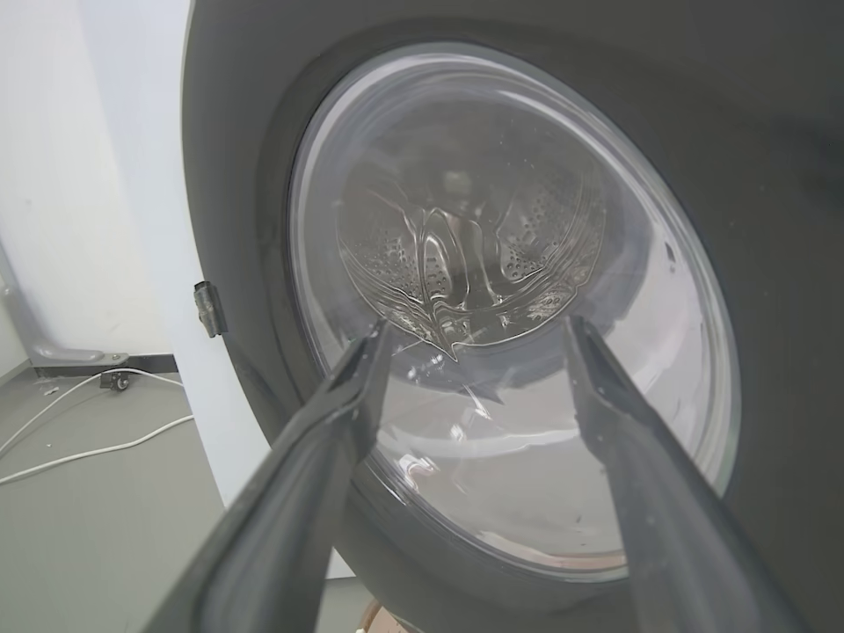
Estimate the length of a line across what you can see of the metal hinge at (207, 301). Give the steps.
Real size ≈ 4.8 cm
Opposite edges: (202, 281), (216, 335)
Size in pixels = √((216 − 202)² + (335 − 281)²) = 56 px
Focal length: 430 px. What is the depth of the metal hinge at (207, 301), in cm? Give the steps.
Depth = focal length × real size ÷ size in pixels = 430 × 4.8 ÷ 56 = 36.9 cm
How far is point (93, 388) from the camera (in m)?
1.000
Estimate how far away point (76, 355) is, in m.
0.985
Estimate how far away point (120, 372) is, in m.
0.991
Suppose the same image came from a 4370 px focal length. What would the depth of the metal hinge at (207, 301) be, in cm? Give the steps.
Depth = focal length × real size ÷ size in pixels = 4370 × 4.8 ÷ 56 = 374.6 cm
